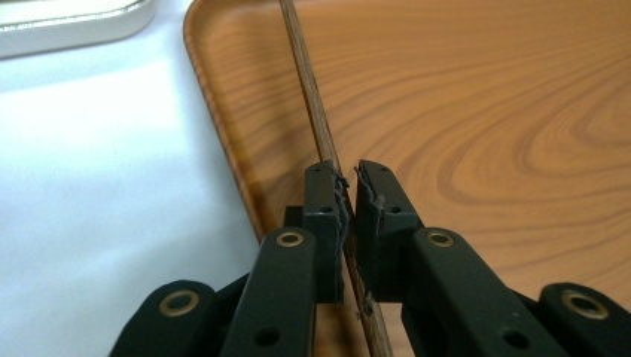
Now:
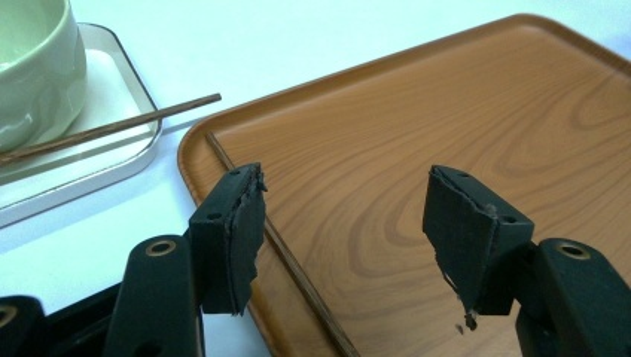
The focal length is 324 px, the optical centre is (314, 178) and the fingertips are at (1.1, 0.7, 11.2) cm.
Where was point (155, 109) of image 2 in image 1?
out of view
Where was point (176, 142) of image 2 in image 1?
[182, 6]
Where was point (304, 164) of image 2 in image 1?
[349, 74]
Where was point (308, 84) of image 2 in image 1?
out of view
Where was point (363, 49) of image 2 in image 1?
out of view
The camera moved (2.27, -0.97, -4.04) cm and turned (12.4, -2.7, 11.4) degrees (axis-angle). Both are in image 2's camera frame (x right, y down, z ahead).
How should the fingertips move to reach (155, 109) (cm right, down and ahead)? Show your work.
Match in image 1: out of view, so can't triangulate
Depth by eye: about 19.6 cm
Right of the camera = (x - centre x) * depth / focal length = (155 - 314) * 19.6 / 324 = -9.6 cm
Down from the camera = (y - centre y) * depth / focal length = (109 - 178) * 19.6 / 324 = -4.2 cm
From the fingertips = (right, down, depth) - fingertips = (-9.6, -4.2, 19.6) - (1.1, 0.7, 11.2) = (-10.7, -4.9, 8.4) cm
Would closing now pinch that exact spot? no
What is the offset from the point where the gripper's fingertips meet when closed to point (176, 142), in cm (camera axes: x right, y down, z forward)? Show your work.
Match in image 1: (182, 6)
Lens distortion: small
Without the rotation = (182, 6) rotated by (-12.4, 2.7, -11.4) degrees = (187, 114)
Disparity in y = 114 - 142 = -28 px
Pixels from centre = 114 - 178 = -64 px
Depth = (focal length * move down - pixels from centre * move ahead) / disparity = (324 * (-0.97) - (-64) * (-4.04)) / (-28) = (-314.28 - 258.56) / (-28) = -572.84 / (-28) = 20.5 cm
Right of the camera = (x - centre x) * depth / focal length = (176 - 314) * 20.5 / 324 = -8.7 cm
Down from the camera = (y - centre y) * depth / focal length = (142 - 178) * 20.5 / 324 = -2.3 cm
From the fingertips = (right, down, depth) - fingertips = (-8.7, -2.3, 20.5) - (1.1, 0.7, 11.2) = (-9.8, -3.0, 9.3) cm
Would closing now pinch that exact spot? no
